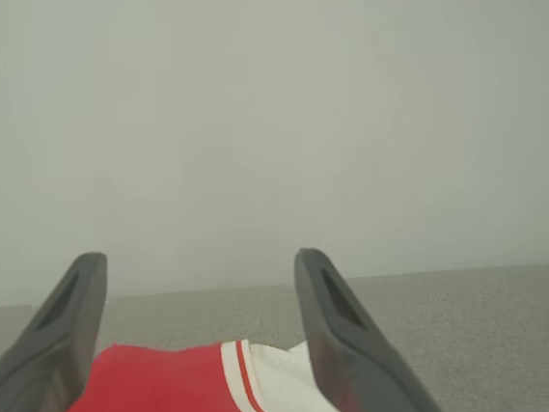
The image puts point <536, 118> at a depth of 55 cm.
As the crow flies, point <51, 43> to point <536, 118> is 60 cm.
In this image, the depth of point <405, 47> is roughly 56 cm.
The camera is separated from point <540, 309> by 37 cm.
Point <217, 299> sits 47 cm from the camera.
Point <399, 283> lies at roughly 45 cm from the camera.
